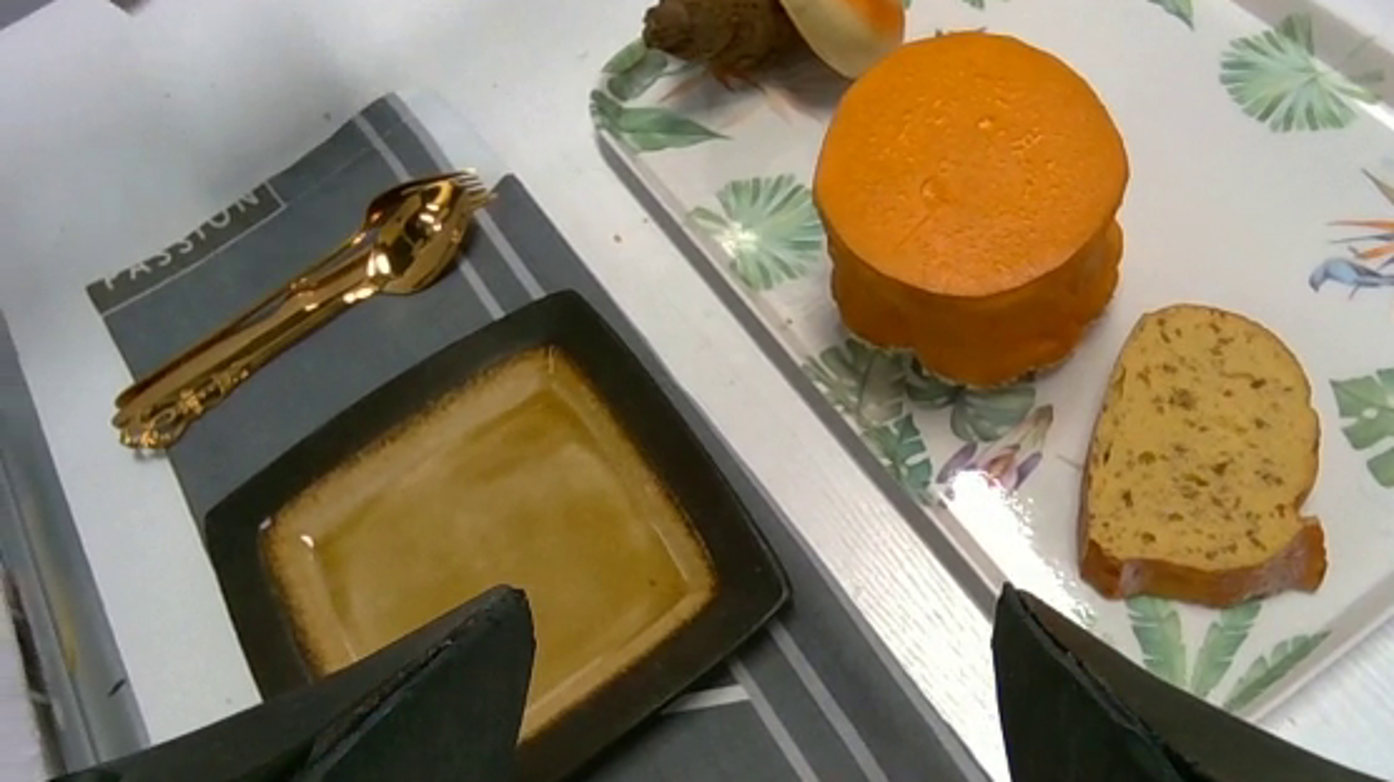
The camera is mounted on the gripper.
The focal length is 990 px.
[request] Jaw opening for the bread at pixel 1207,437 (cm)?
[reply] ~8.1 centimeters
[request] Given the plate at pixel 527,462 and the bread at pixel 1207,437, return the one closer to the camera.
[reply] the bread
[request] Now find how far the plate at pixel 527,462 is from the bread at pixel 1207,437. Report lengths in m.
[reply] ~0.279 meters
